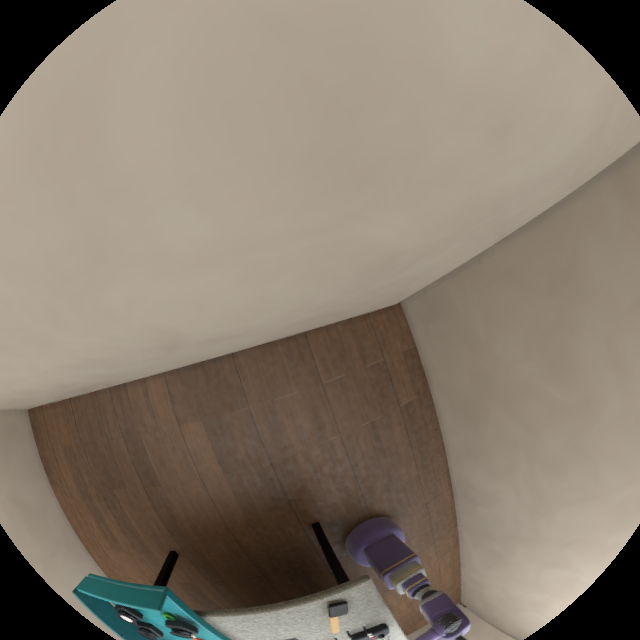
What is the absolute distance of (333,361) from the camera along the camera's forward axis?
146.2 centimetres

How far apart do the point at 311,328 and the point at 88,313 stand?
48.16 inches

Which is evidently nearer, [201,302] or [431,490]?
[201,302]

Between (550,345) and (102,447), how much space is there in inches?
105.73

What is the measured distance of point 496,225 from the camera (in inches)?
22.38

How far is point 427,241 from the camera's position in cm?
56.4

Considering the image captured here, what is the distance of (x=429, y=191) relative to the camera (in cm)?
32.2

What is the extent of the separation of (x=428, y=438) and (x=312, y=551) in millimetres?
1258

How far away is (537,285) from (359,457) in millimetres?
1443

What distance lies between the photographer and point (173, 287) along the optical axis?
35.7cm

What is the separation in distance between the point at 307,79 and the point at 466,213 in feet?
1.639

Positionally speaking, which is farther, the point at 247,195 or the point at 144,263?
the point at 144,263

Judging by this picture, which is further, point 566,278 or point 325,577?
point 325,577

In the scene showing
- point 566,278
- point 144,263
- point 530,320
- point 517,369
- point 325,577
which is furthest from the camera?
point 325,577

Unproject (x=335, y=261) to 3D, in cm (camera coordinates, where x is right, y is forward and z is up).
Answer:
(3.6, 51.9, 13.6)

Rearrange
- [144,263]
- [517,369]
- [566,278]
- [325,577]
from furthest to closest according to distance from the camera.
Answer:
1. [325,577]
2. [517,369]
3. [566,278]
4. [144,263]

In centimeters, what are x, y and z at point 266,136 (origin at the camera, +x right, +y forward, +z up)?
(-4.9, 15.9, 16.9)

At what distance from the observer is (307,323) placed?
120.8cm

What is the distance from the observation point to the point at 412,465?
1.401 metres

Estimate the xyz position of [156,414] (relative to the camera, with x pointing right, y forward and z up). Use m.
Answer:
(-1.025, 1.091, -0.592)

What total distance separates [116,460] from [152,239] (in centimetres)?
172.6

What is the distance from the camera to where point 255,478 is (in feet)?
3.767

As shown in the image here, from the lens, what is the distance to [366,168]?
0.242 meters
